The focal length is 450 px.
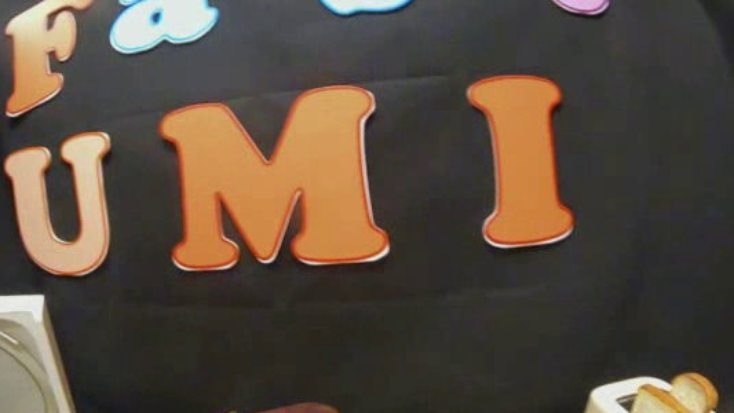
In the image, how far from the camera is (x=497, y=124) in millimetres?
703

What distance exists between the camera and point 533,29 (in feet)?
2.323

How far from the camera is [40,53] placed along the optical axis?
28.10 inches

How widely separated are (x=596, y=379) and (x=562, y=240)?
312 millimetres

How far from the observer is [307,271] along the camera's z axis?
0.698m

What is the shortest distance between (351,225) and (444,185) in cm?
16.5

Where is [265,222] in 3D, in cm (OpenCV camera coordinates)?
(-16.3, 2.9, 69.6)

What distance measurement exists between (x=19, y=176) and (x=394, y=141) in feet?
2.507

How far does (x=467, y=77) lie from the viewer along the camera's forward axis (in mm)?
705

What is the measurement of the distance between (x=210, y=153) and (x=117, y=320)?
400 mm

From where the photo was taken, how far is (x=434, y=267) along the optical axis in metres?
0.698

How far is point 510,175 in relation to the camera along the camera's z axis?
70.1cm

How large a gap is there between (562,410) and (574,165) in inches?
19.48

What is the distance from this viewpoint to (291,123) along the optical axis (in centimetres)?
69.9

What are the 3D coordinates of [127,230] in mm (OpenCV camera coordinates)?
(-426, 48, 705)

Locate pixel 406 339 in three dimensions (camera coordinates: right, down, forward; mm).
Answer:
(73, 243, 695)

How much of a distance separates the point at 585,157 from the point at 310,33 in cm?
53.2

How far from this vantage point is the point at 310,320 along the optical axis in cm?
69.7
